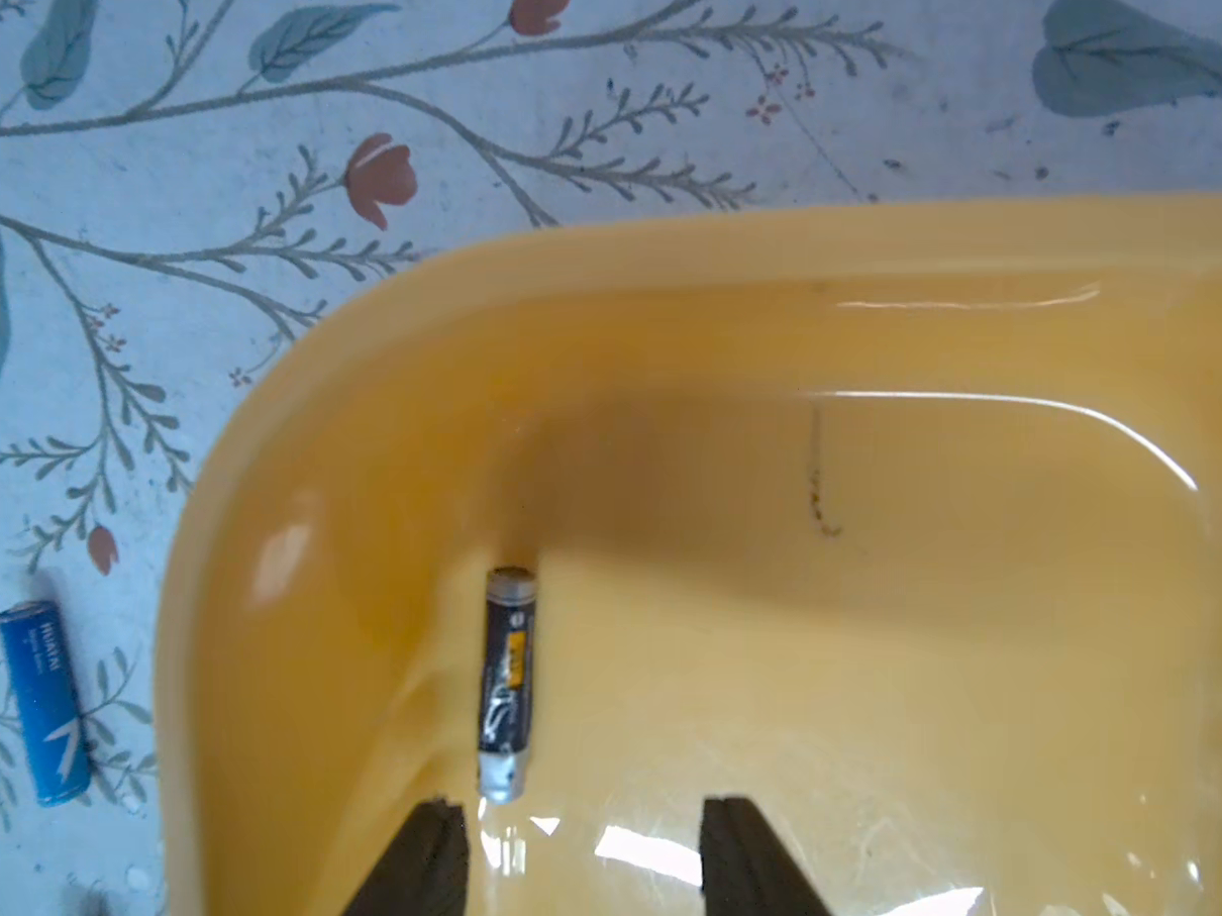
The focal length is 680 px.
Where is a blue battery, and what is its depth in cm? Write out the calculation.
Position in the image: (31, 623)
Edges: (25, 602), (67, 799)
Apparent size = √((67 − 25)² + (799 − 602)²) = 201 px
Real size ≈ 4.6 cm
Depth = focal length × real size / apparent size = 680 × 4.6 / 201 = 15.6 cm
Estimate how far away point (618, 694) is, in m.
0.129
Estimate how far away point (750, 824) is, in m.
0.084
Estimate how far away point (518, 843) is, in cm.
13.7
